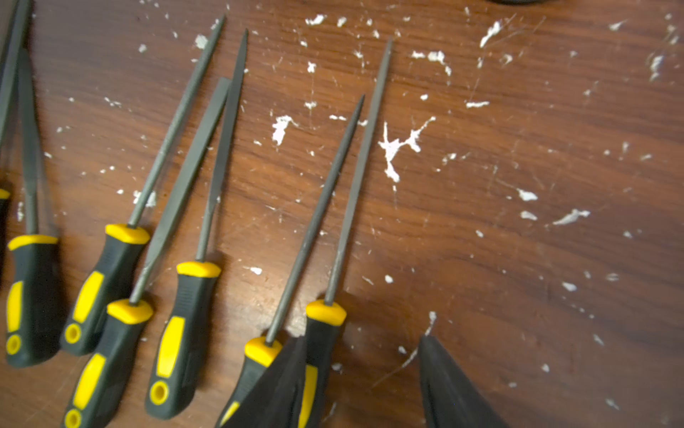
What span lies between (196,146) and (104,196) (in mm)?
64

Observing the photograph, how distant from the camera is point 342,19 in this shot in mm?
127

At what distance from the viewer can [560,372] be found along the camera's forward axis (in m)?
0.10

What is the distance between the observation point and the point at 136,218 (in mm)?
128

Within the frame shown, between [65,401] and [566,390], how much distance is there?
0.24 metres

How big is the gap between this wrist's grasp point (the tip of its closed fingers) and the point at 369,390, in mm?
25

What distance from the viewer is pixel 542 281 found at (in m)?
0.10

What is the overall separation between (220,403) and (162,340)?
0.131 ft

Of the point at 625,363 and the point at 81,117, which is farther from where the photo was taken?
the point at 81,117

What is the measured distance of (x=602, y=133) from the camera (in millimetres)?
104

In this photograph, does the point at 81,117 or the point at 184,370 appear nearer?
the point at 184,370

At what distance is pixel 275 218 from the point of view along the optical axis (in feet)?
0.40

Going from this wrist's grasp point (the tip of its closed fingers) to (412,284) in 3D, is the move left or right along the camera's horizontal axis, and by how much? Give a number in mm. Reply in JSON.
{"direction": "right", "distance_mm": 24}

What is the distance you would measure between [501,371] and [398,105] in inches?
4.67

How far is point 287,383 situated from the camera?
0.214ft

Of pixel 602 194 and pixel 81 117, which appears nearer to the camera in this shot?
pixel 602 194

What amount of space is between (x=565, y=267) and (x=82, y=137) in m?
0.26

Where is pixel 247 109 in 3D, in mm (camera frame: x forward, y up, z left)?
(130, 53, 55)

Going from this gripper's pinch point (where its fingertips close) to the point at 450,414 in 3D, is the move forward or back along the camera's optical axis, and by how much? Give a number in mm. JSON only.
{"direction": "back", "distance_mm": 21}

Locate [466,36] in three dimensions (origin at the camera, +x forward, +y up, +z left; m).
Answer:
(0.117, 0.081, -0.057)

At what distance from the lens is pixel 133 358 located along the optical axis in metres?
0.12

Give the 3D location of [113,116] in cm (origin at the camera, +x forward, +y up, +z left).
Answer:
(14.3, 5.5, 14.0)

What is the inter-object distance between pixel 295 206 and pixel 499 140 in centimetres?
10.0

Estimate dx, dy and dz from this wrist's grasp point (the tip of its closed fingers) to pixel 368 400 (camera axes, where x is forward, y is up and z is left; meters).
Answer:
(0.011, -0.025, -0.004)

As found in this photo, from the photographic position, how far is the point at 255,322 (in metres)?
0.12
